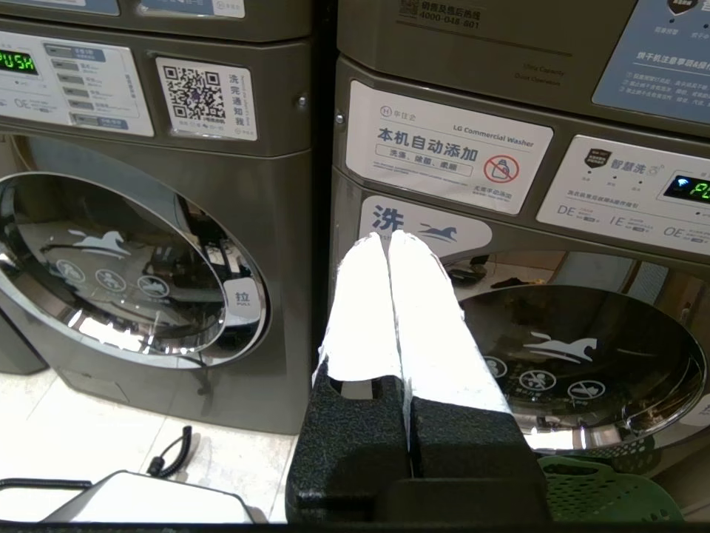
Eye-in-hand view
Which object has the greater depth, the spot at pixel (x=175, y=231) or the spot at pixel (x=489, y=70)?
the spot at pixel (x=175, y=231)
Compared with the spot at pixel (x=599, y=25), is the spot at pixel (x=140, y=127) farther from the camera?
yes
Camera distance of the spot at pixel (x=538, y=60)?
~38.1cm
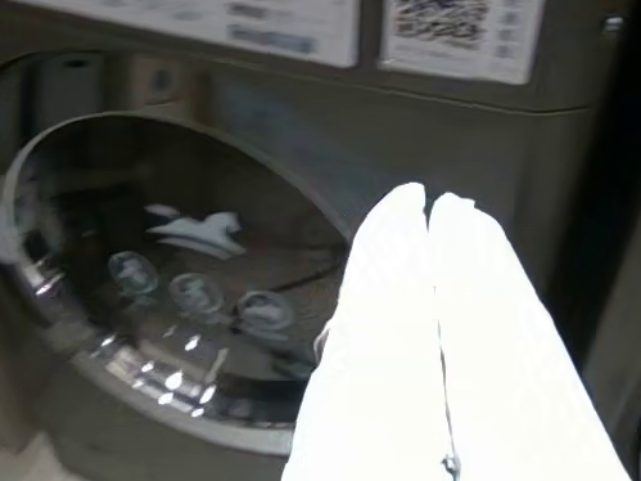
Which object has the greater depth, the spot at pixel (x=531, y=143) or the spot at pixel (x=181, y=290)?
the spot at pixel (x=181, y=290)
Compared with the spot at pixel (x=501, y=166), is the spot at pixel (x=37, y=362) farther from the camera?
yes
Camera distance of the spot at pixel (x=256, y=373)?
~94.3cm
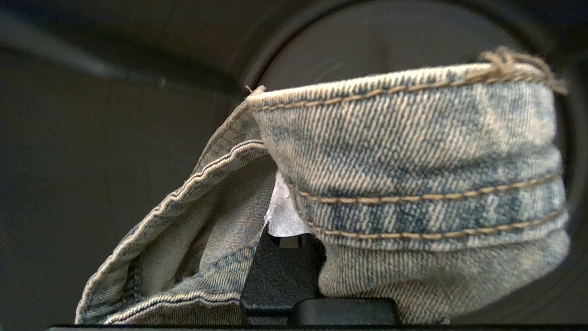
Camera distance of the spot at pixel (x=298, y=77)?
~61.1cm
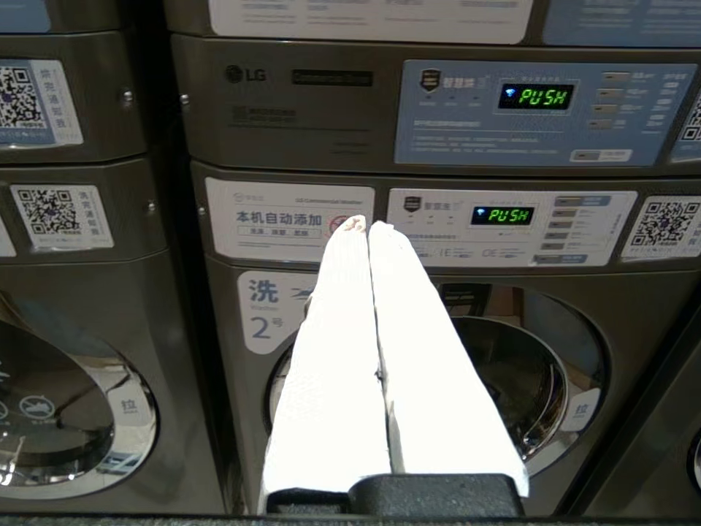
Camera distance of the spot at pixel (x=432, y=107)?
~47.2cm
